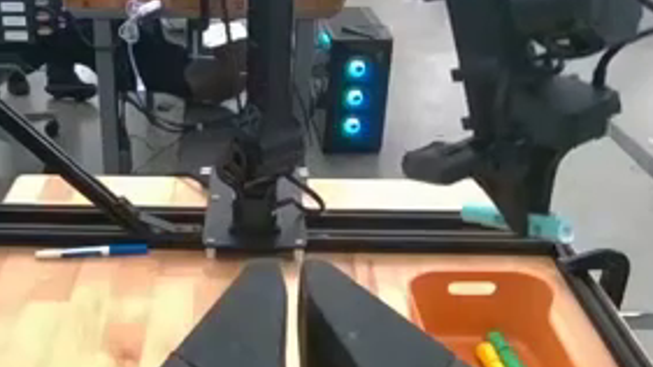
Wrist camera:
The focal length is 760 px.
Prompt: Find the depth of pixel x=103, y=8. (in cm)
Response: Somewhere near 194.7cm.

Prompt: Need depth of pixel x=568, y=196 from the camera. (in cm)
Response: It's about 268.5cm away.

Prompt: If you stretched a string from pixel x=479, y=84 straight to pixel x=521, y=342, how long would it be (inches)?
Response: Around 12.0in.

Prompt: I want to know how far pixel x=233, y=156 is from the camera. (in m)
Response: Maybe 0.867m.

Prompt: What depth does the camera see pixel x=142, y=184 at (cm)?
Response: 99.4cm from the camera.

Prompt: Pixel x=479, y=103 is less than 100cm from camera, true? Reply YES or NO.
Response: YES

